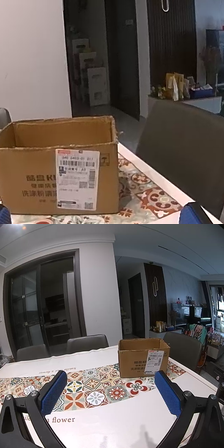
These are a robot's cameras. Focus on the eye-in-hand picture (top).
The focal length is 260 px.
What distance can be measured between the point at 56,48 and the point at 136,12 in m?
1.584

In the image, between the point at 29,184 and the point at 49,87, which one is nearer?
the point at 29,184

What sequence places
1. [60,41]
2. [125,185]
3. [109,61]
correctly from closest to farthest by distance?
[125,185]
[60,41]
[109,61]

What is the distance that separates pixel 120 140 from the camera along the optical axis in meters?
2.742

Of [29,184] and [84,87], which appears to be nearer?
[29,184]

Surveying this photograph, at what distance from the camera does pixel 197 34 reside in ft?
9.733

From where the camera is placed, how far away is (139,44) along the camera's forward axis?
2.991m

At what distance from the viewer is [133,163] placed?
0.668 metres

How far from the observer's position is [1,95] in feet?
5.173

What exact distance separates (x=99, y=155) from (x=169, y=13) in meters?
2.692

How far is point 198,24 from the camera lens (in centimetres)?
294.1

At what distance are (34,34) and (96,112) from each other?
2.192 meters

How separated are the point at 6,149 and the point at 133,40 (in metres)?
2.902

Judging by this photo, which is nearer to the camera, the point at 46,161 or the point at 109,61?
the point at 46,161

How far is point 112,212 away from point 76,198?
74 millimetres

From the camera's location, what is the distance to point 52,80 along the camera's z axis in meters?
1.693

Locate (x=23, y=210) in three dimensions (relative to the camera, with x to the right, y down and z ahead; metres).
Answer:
(-0.173, 0.192, 0.463)

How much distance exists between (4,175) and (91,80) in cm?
350.5

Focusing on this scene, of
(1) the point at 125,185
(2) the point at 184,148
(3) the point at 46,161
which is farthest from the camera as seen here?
(2) the point at 184,148

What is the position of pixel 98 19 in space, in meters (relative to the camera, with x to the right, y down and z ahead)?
(-0.185, -1.421, 3.843)

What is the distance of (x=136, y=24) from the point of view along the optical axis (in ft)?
9.617

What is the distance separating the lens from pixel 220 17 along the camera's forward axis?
3.044 meters

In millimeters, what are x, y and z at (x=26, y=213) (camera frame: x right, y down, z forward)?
(-166, 198, 465)
